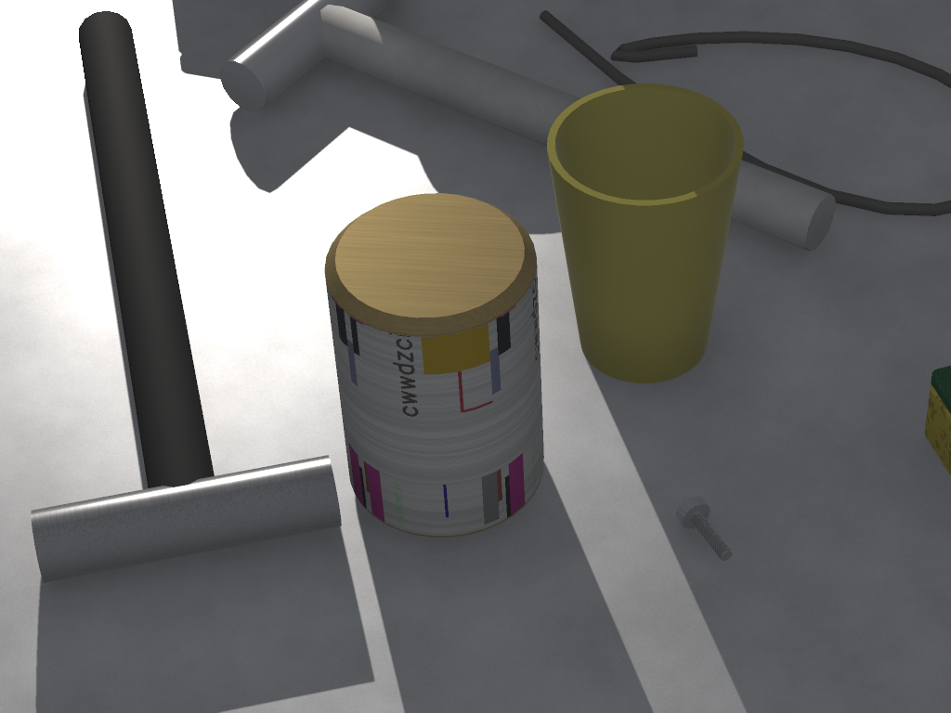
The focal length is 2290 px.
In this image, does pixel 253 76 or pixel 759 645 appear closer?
pixel 759 645

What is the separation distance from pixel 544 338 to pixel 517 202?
86 millimetres

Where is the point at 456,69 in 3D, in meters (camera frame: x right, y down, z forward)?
(-0.008, -0.128, 1.017)

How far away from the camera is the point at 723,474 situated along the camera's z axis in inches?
34.02

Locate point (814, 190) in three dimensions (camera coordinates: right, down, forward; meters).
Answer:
(0.140, -0.068, 0.944)

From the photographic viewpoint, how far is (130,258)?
0.93 metres

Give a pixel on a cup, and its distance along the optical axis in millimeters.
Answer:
[644,246], 841 millimeters

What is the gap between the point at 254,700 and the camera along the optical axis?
0.80 metres

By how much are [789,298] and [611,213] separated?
0.13m

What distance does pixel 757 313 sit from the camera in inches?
36.54

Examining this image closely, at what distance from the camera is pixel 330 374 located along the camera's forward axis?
91.4 centimetres

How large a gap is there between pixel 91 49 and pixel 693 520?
0.38 metres

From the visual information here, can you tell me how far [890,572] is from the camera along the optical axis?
82.5 cm

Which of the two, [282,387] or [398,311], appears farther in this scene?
[282,387]

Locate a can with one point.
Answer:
[438, 362]

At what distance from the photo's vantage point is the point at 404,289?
0.78 m

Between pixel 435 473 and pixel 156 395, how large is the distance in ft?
0.40

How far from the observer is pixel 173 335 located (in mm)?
900

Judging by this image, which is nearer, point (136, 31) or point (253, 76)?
point (253, 76)
